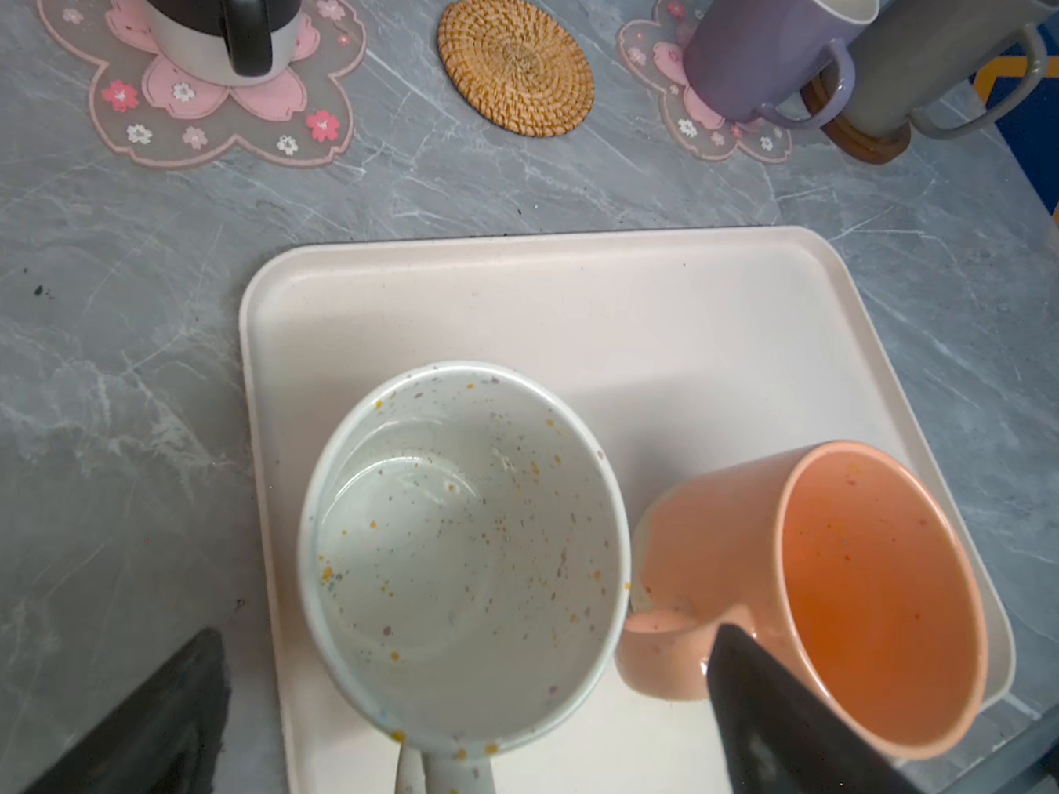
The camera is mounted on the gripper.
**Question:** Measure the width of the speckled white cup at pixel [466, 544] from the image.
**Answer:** I'd estimate 8.4 cm.

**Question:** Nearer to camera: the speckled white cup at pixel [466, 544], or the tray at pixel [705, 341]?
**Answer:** Closer: the speckled white cup

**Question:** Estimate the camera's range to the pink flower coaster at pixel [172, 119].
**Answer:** 25.1 cm.

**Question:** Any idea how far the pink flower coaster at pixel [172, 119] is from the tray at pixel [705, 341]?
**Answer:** Around 30.3 cm.

